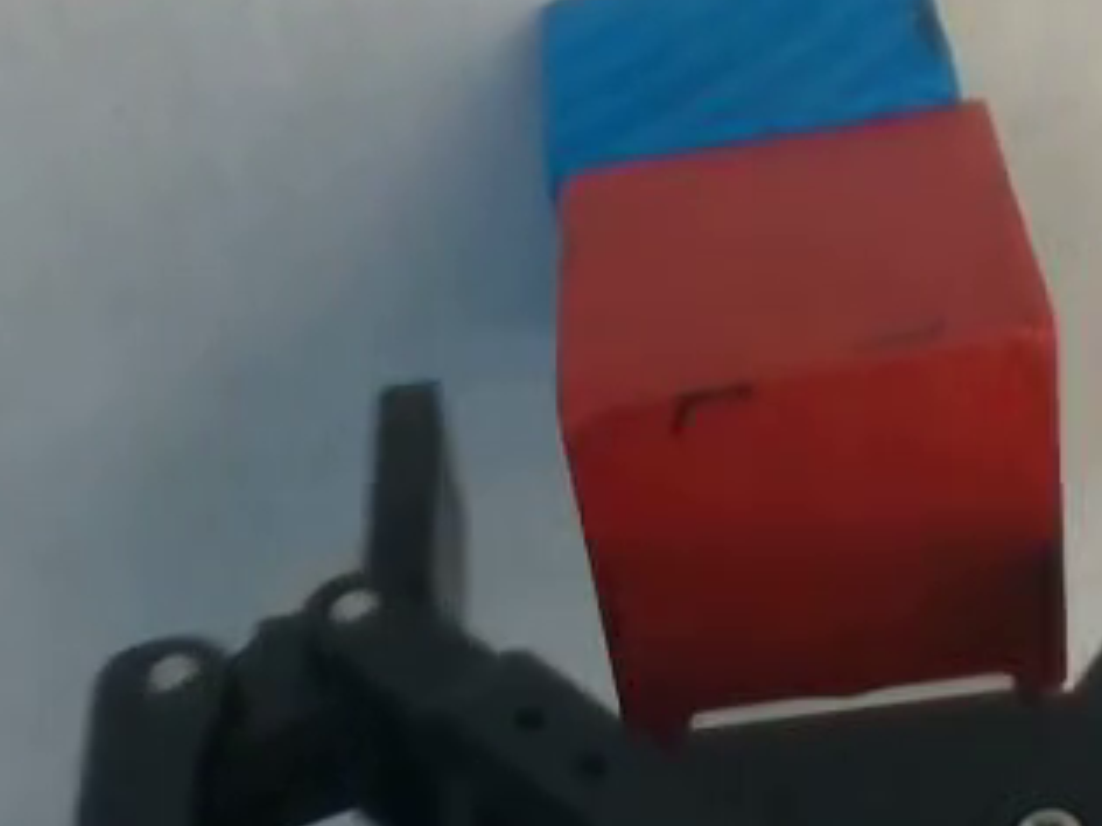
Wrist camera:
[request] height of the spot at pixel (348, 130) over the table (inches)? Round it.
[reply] 0 in
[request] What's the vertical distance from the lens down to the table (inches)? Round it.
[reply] 11 in
